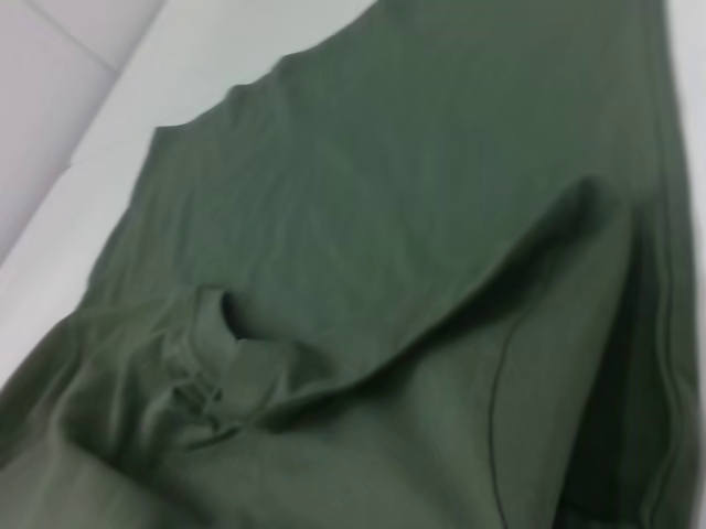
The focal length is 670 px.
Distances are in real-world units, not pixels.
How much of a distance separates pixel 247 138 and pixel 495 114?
0.27 metres

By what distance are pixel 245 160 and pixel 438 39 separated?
191 millimetres

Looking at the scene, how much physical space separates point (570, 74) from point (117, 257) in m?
0.45

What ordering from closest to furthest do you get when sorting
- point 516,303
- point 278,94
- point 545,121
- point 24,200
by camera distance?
point 516,303 < point 545,121 < point 278,94 < point 24,200

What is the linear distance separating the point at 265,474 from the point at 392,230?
0.470 feet

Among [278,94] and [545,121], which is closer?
[545,121]

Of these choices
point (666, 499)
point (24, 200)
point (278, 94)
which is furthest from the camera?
point (24, 200)

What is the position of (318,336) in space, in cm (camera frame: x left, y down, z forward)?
(2.2, 3.7, 35.9)

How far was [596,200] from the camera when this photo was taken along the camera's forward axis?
0.29 m

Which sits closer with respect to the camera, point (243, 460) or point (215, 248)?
point (243, 460)

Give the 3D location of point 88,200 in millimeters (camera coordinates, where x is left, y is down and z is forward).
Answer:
(324, -81, 808)

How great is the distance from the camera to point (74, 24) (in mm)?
1054

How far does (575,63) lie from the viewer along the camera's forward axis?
0.35 m

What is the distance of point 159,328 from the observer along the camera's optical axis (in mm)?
479

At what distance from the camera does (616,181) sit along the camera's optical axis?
11.44 inches

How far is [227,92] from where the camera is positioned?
680mm

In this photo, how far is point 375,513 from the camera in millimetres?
271

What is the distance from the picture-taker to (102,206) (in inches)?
29.92

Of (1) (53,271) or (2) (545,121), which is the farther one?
(1) (53,271)

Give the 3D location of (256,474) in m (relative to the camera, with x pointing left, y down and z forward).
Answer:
(0.050, 0.102, 0.331)

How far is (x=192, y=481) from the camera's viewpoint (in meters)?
0.36

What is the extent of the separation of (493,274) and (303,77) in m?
0.34

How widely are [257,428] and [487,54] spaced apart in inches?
10.08
